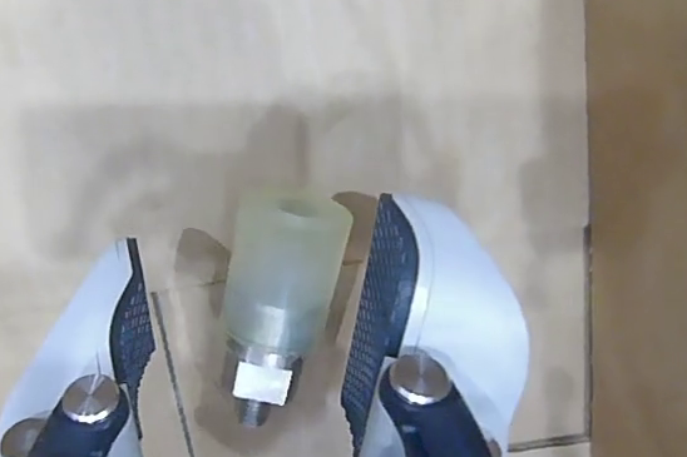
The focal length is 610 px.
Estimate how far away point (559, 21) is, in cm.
15.0
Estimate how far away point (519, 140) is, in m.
0.156
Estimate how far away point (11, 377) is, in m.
0.167
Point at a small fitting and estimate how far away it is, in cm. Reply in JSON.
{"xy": [277, 313], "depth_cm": 13.8}
